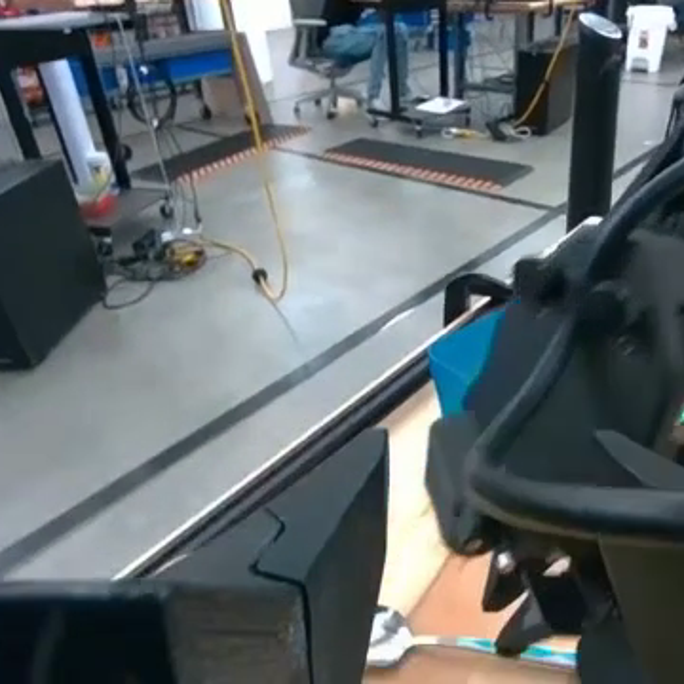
Gripper-frame vertical error to the silver spoon near [394, 639]? [centimetres]
Answer:
22.4 down
Please find the distance between the blue bin near [460, 350] and the gripper's fingertips. [centimetres]
Answer:
40.9
After a 35 centimeters push forward along its pointing axis, is the end effector still shy of the silver spoon near [394, 639]? Write 1 for yes and 0 for no.
Answer:
0
Find the left/right offset of the silver spoon near [394, 639] relative to the tips of the gripper. [centimetres]
Answer:
3.4 to the left
